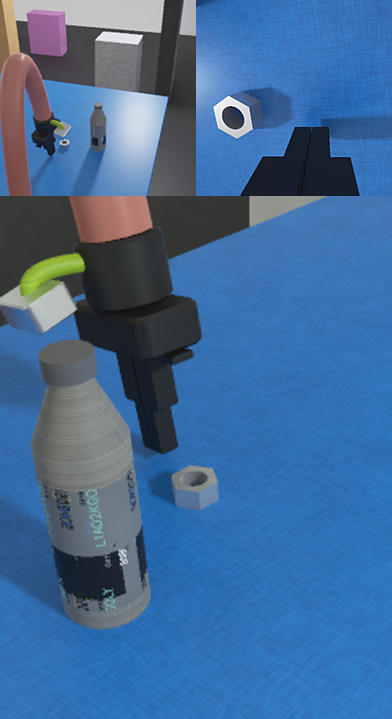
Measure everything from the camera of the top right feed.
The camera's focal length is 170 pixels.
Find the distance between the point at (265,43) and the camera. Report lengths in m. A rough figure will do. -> 0.14 metres
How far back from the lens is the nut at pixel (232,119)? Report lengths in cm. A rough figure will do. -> 16 centimetres
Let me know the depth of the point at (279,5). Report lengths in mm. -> 129 millimetres
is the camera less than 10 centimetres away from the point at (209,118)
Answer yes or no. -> no
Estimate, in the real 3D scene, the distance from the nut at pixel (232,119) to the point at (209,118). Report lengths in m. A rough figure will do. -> 0.03 metres
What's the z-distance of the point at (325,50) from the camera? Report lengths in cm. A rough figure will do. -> 13 centimetres
